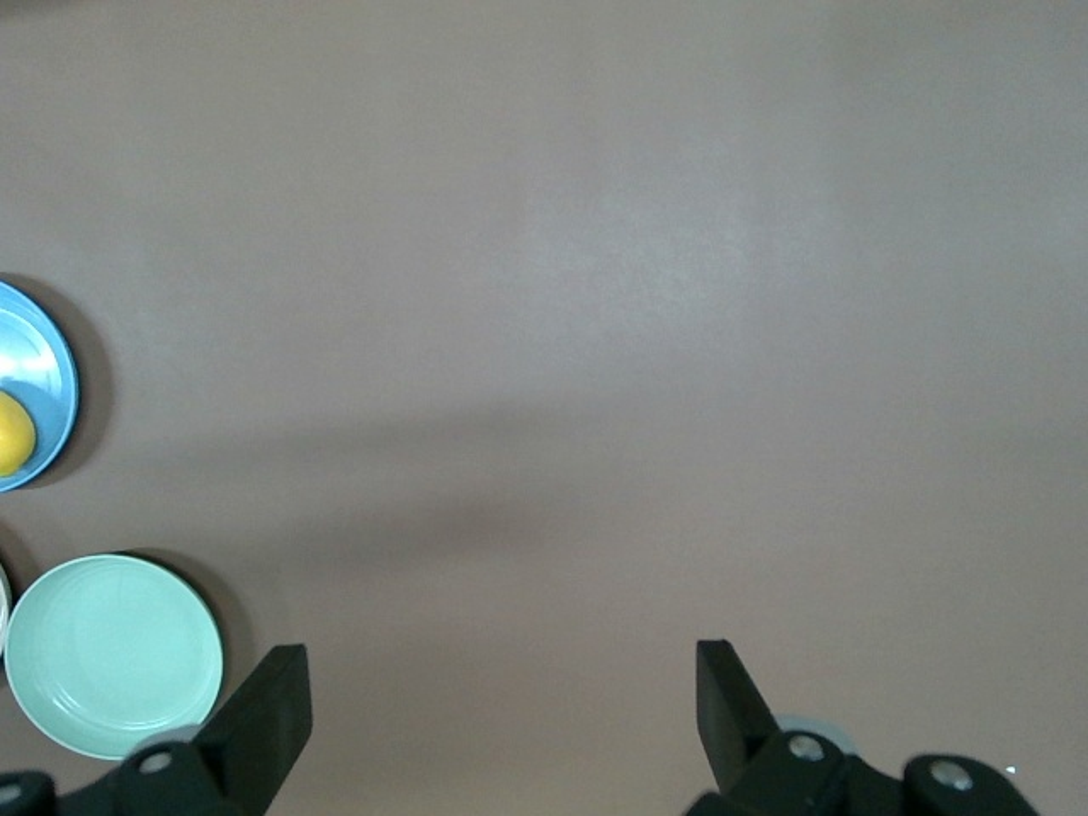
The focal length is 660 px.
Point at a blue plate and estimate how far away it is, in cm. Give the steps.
Position in the image: (43, 366)
Endpoints: (39, 306), (39, 475)
Span in the image = 475 − 306 = 169 px
Actual span ≈ 15.1 cm
Distance = focal length × actual span ÷ span in the image = 660 × 15.1 ÷ 169 = 59.0 cm
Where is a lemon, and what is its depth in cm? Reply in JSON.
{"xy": [11, 434], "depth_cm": 56.5}
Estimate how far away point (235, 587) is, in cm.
62.5
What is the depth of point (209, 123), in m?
0.567
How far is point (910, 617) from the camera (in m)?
0.622
